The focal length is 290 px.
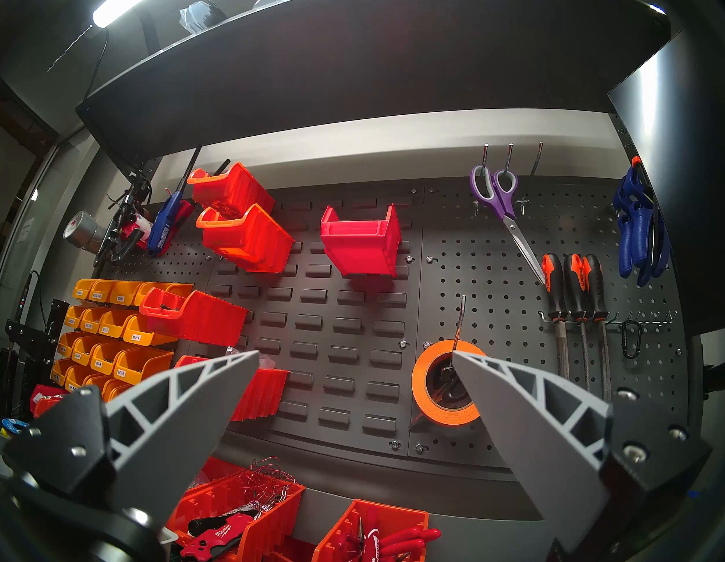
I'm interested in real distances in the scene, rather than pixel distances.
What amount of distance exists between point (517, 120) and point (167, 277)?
3.258 feet

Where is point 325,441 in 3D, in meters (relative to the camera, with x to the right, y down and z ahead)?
(-0.058, 0.255, 0.430)

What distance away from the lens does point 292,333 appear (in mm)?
511

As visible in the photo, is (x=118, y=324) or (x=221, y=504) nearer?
(x=221, y=504)

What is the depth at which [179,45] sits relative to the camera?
1.566ft

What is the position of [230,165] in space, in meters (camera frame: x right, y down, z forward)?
(-0.457, -0.404, 0.934)

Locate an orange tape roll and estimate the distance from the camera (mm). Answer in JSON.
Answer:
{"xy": [424, 392], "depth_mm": 377}

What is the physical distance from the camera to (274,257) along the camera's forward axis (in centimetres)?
51.9

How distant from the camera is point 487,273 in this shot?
46.7 centimetres

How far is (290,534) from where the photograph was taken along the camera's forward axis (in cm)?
34.7

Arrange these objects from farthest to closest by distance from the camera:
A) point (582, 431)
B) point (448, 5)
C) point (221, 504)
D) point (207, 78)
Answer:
1. point (207, 78)
2. point (448, 5)
3. point (221, 504)
4. point (582, 431)

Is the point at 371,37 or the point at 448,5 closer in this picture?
the point at 448,5

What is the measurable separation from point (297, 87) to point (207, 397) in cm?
68.2

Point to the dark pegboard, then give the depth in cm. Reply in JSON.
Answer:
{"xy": [352, 336], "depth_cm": 48.3}

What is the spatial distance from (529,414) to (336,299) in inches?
18.03

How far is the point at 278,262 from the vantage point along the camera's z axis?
537mm

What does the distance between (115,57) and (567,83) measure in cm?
146.0

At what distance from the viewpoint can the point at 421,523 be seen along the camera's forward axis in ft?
0.998

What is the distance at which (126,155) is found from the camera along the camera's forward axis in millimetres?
796
